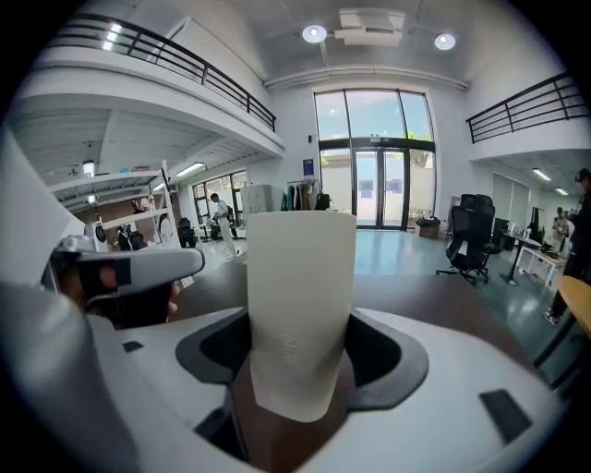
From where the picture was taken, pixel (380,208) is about 380.9 centimeters away.
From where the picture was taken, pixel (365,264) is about 224.3 centimeters away.
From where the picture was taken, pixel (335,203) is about 414.4 centimeters away.
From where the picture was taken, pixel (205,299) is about 49.1 centimeters away.
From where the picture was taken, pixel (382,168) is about 344.1 centimeters away.
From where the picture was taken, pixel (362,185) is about 376.6 centimeters away.
